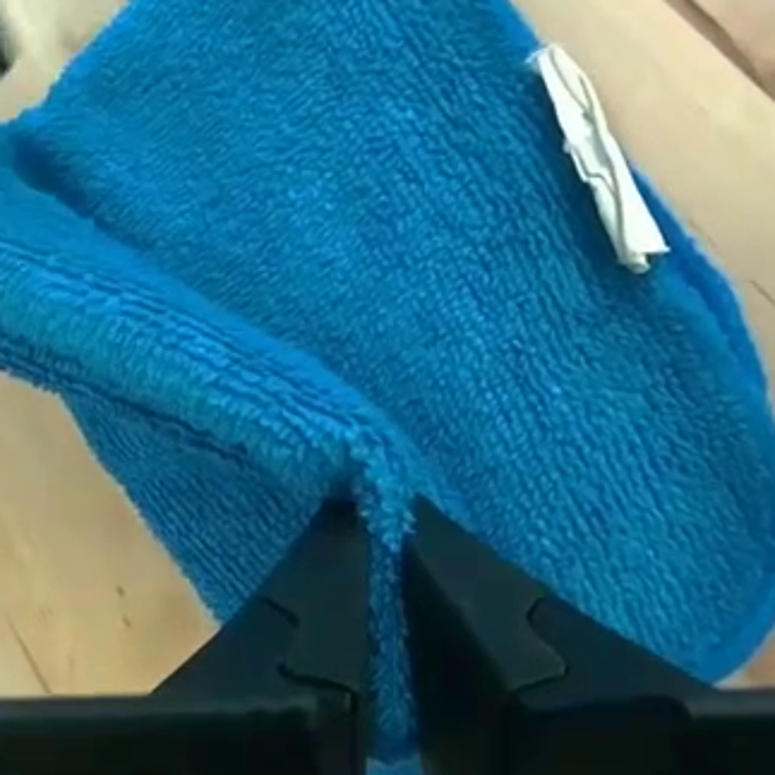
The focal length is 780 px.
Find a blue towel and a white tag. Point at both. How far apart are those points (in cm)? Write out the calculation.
Blue towel: pixel (361, 454), depth ~ 10.0 cm
White tag: pixel (591, 121), depth ~ 11.7 cm
Offset across the image ~ 6.0 cm
Depth offset = 11.7 - 10.0 = 1.7 cm
Straight-line distance = sqrt(offset across the image**2 + depth offset**2) = sqrt(6.0**2 + 1.7**2) = 6.2 cm
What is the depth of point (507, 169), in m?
0.121
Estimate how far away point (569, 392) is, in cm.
11.6
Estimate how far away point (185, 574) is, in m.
0.145
